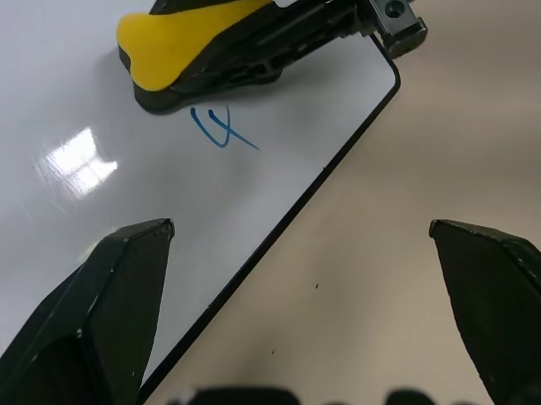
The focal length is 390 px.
From the viewpoint of this photo, pixel (140,138) is 0.16 metres away.
From the viewpoint of this photo, pixel (479,366) is 0.08 metres away.
From the viewpoint of this photo, pixel (178,6) is 0.16 metres away.
From the viewpoint of this photo, pixel (335,35) is 0.15 metres away.
